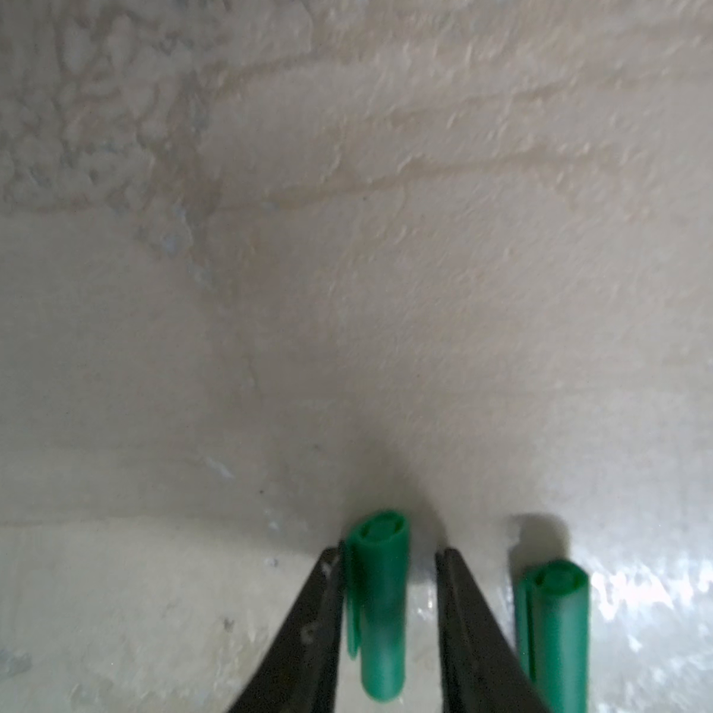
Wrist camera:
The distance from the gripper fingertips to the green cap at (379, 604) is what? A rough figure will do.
around 7 millimetres
